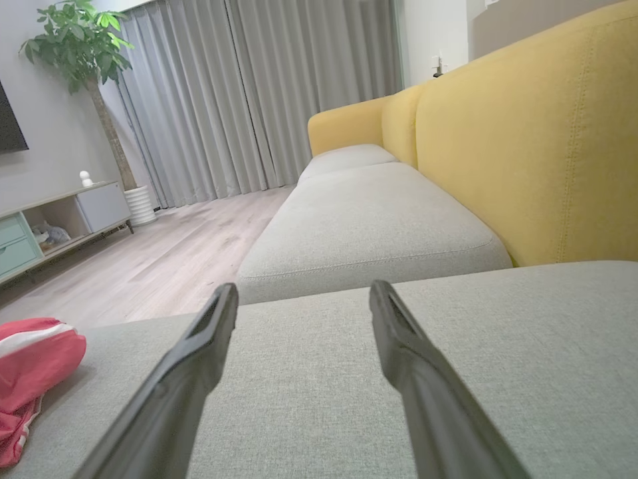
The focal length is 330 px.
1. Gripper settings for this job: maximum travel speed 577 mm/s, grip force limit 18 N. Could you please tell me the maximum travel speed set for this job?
The maximum travel speed is set to 577 mm/s.
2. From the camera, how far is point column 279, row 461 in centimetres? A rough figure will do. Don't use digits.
Twenty-one centimetres
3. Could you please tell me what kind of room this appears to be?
A living room
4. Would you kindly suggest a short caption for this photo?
Gripper over a grey and yellow sofa
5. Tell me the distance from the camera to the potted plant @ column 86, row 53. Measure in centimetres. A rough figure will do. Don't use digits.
Two hundred seventy centimetres
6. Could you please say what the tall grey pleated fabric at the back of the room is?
Curtains
